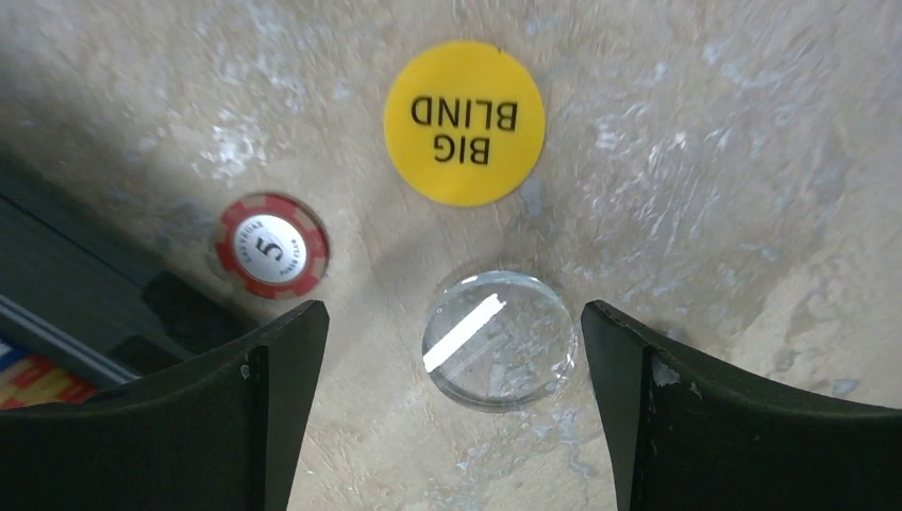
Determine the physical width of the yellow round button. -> 0.050 metres.
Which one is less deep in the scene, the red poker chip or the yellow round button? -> The yellow round button.
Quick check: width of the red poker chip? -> 0.040 metres.
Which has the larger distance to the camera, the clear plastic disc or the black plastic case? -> The clear plastic disc.
